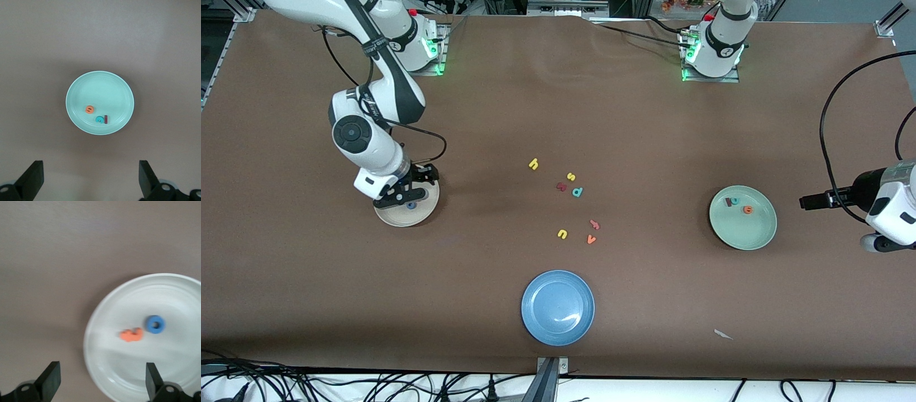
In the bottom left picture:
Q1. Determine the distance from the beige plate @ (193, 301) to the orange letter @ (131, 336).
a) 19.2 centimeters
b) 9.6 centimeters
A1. b) 9.6 centimeters

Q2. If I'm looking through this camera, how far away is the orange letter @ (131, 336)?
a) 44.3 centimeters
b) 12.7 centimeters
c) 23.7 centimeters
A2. c) 23.7 centimeters

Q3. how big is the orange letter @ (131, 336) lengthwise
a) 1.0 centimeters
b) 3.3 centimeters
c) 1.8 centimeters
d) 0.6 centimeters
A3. b) 3.3 centimeters

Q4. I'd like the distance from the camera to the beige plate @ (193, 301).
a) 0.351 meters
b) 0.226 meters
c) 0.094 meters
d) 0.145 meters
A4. b) 0.226 meters

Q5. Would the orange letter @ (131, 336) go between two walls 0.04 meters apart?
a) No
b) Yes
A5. b) Yes

